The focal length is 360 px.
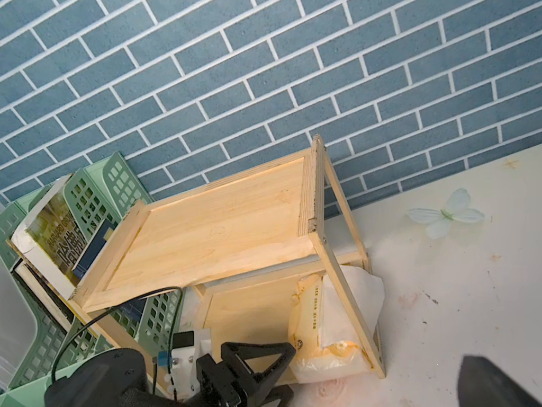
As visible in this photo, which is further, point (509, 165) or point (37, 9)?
point (509, 165)

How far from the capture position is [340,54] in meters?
0.564

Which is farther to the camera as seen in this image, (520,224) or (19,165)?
(19,165)

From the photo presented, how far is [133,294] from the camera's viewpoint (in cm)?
41.2

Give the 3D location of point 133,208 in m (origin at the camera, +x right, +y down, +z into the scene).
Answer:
(-0.206, 0.005, 0.544)

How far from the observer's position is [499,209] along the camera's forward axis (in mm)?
552

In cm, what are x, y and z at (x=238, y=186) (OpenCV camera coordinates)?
(-4.3, -2.3, 49.0)

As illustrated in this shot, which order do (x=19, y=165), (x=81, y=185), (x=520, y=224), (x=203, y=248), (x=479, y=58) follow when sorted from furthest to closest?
(x=19, y=165) > (x=81, y=185) > (x=479, y=58) > (x=520, y=224) > (x=203, y=248)

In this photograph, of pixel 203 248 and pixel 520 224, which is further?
pixel 520 224

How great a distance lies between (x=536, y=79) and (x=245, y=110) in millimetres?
494

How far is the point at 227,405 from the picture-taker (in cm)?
33.6

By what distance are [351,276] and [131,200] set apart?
1.402 feet

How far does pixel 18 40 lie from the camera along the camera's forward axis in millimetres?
576

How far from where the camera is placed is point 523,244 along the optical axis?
0.496m

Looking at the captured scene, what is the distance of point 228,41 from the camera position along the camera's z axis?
56.2 cm

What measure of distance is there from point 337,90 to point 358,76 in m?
0.040

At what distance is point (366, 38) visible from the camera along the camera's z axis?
1.803 ft

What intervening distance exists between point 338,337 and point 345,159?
1.105ft

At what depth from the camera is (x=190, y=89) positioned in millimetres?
612

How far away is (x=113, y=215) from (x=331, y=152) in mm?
449

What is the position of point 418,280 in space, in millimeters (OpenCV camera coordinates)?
(216, 102, 528)

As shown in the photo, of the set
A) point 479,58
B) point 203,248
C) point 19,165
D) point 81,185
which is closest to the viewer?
point 203,248

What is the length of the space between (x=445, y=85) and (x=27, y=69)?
715 mm
